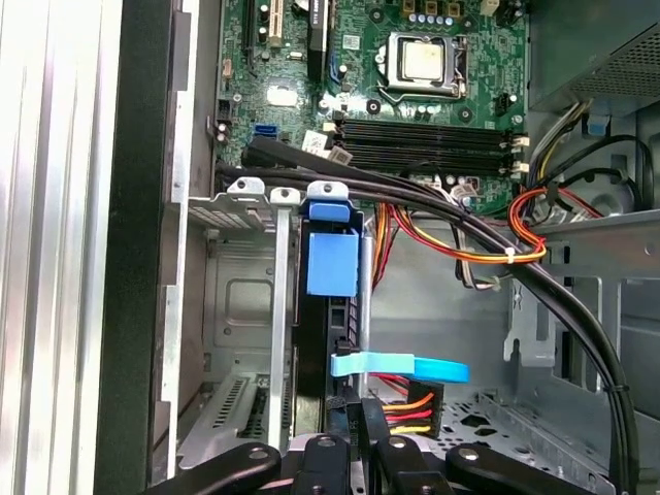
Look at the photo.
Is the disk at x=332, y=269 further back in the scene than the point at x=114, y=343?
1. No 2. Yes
2
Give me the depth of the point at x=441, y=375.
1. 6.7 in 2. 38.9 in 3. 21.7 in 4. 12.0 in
1
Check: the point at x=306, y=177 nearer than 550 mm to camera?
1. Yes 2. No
1
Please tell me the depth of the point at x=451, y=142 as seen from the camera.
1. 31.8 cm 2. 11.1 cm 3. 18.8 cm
1
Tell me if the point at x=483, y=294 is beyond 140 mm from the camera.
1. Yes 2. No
1
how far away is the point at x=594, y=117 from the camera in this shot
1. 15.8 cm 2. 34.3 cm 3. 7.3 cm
2
